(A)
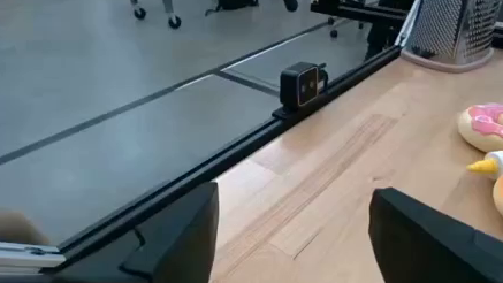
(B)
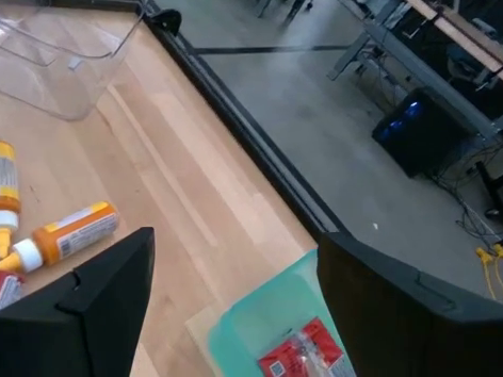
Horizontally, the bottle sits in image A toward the right.
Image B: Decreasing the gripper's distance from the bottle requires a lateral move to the left.
